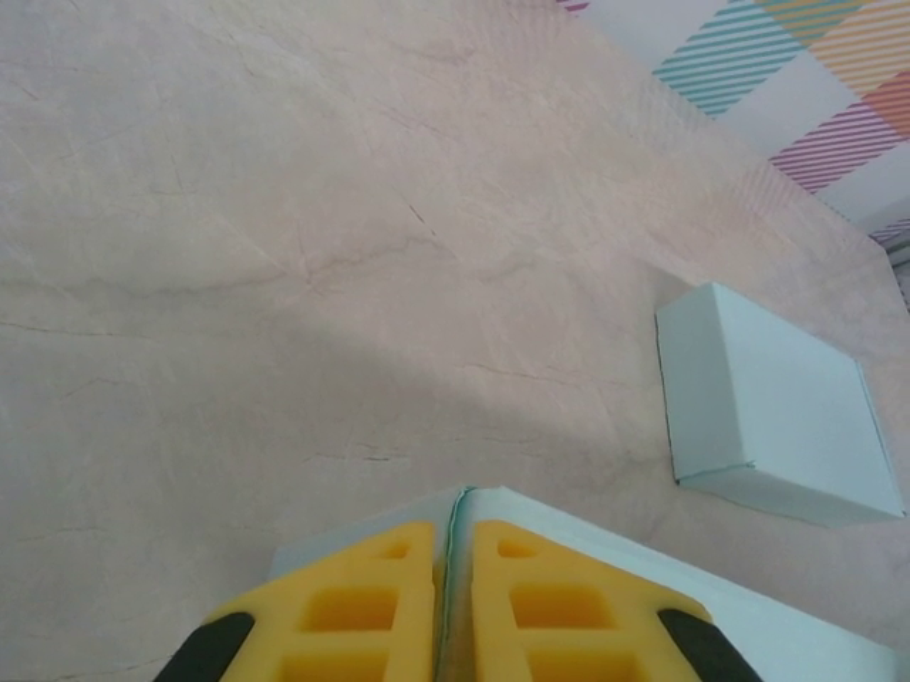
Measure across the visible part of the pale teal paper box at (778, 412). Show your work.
True size ≈ 11.7 cm
Edges: (766, 312), (792, 516)
Size in pixels = √((792 − 766)² + (516 − 312)²) = 206 px
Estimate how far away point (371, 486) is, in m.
0.195
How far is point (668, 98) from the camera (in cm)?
45.8
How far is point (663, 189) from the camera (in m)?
0.394
